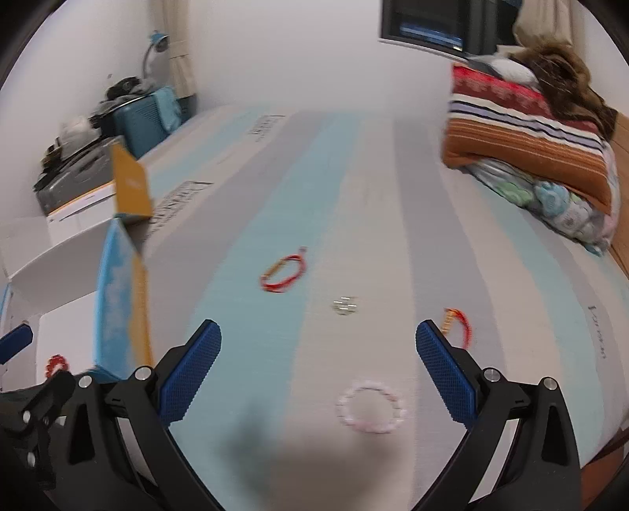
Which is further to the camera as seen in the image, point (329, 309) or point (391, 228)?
point (391, 228)

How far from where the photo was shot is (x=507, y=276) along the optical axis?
366mm

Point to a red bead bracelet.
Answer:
(56, 363)

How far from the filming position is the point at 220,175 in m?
0.60

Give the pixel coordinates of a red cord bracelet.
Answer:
[283,272]

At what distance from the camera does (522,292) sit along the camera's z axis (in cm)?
33.5

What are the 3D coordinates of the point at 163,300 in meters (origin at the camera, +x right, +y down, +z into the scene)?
(-0.238, 0.066, 0.306)

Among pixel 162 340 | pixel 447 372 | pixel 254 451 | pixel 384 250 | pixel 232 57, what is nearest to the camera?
pixel 447 372

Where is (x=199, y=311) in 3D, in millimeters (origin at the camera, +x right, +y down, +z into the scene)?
(-167, 76, 299)

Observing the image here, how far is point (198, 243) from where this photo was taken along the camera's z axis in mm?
397

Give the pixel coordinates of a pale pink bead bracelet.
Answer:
(372,409)

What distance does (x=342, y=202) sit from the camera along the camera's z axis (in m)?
0.51

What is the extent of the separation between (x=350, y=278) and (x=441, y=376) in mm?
274

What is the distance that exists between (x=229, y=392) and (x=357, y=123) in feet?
3.33

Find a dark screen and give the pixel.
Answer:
(428, 26)

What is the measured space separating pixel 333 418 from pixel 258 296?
187 mm

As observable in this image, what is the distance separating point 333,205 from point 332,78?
0.82 metres

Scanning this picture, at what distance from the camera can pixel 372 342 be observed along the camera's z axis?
28.2cm

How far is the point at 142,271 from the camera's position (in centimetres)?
31.9

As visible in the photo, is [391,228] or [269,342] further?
[391,228]

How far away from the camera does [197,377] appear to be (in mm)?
81
